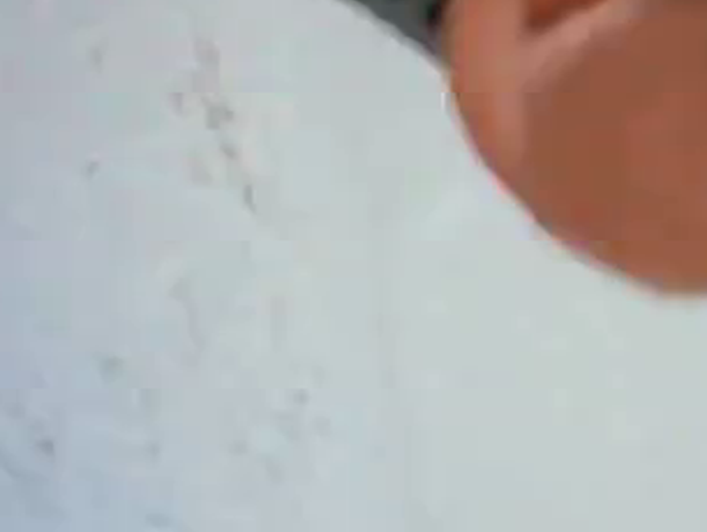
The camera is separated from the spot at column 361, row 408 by 25.3 cm.
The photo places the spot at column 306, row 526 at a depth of 24.5 cm.
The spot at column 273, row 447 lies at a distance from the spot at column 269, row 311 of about 3.2 cm.
